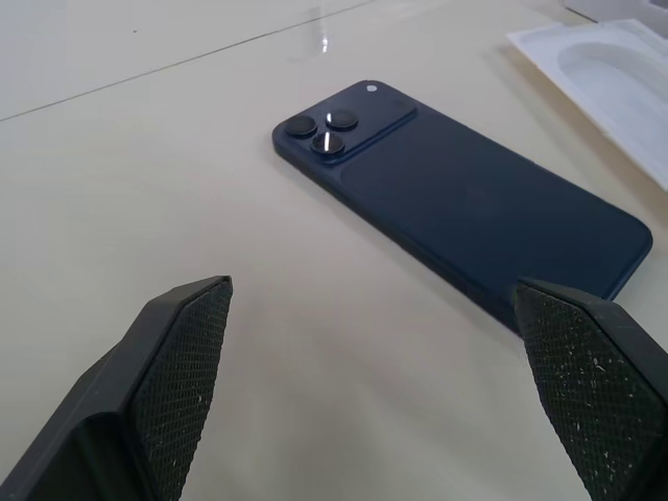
Which object, pixel column 507, row 147 or pixel column 582, row 419, has more distance to the camera?
pixel column 507, row 147
Please estimate how far pixel column 472, row 325 lies from pixel column 223, row 282. Give it in inches. Just the number.
4
closer to camera: pixel column 223, row 282 or pixel column 599, row 482?
pixel column 599, row 482
Pixel column 361, row 224 — depth, in inches? Just the number.
7
